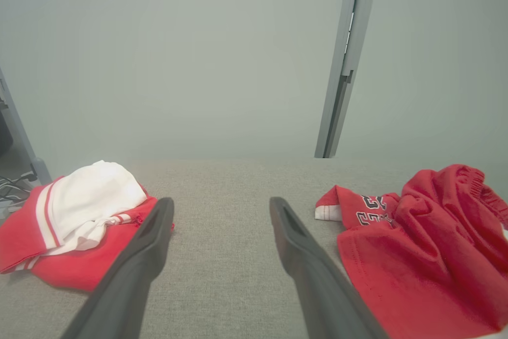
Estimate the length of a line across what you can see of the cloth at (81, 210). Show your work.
Physical span ≈ 16.6 cm
Endpoints: (35, 274), (117, 164)
Span in the image = √((117 − 35)² + (274 − 164)²) = 137 px
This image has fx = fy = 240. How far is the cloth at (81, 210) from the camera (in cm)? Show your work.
Distance from the camera = focal length × physical span / span in the image = 240 × 16.6 / 137 = 29.1 cm
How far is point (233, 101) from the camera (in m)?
0.709
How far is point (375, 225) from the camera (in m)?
0.237
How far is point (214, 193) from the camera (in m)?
0.370
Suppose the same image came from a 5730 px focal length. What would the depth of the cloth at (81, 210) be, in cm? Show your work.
Distance from the camera = focal length × physical span / span in the image = 5730 × 16.6 / 137 = 694.3 cm
